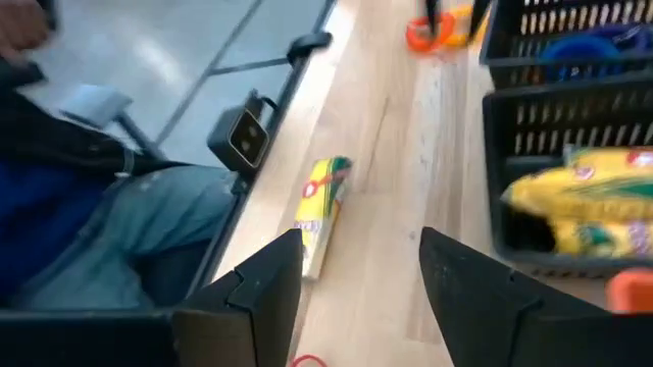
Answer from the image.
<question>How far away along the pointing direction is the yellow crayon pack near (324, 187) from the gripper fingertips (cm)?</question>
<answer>13.2</answer>
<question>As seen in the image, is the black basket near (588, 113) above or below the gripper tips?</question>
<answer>above</answer>
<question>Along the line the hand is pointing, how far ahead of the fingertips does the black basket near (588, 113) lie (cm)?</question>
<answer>10.3</answer>
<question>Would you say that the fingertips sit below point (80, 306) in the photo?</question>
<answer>no</answer>
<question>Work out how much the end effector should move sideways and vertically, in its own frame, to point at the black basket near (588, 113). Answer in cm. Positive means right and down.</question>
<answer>[14.5, -2.7]</answer>
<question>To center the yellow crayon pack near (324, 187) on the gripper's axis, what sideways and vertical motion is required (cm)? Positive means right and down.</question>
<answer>[-1.3, 3.1]</answer>
